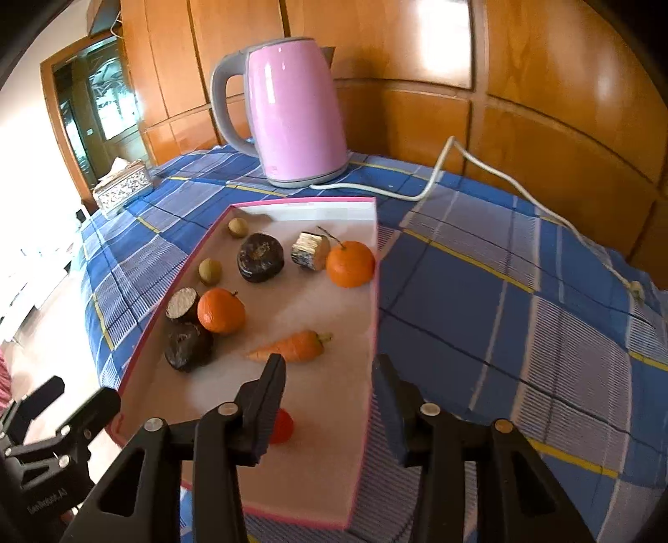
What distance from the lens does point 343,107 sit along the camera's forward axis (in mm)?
418

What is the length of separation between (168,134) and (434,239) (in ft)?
3.993

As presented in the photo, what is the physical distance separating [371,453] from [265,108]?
0.406m

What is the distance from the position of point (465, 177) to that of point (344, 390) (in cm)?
38.7

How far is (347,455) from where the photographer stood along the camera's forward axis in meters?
0.134

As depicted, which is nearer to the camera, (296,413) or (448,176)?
(296,413)

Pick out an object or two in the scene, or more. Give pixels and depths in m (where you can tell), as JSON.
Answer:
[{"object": "shallow pink-rimmed cardboard tray", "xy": [373, 342]}, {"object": "small orange carrot", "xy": [292, 346], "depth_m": 0.171}]

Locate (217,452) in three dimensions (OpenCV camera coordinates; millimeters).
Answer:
(-30, 43, 55)

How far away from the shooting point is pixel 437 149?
37.5cm

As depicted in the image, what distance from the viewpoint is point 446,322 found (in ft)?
0.649

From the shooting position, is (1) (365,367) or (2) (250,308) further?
(2) (250,308)

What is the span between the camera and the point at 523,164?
0.947 feet

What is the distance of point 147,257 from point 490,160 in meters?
0.570

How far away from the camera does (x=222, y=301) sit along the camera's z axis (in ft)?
0.604

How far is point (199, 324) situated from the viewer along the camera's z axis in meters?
0.188

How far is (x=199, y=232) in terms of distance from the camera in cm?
33.1

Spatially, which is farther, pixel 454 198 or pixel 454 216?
pixel 454 198

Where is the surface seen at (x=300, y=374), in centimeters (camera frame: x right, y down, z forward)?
(-1.9, 5.8, 17.4)
